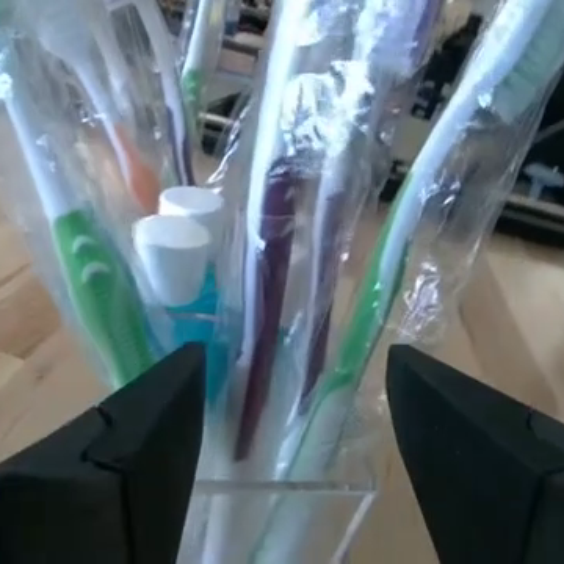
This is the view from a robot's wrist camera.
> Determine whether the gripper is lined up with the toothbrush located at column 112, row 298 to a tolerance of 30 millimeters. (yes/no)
no
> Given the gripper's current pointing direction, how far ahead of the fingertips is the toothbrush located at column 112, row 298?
about 1.5 centimeters
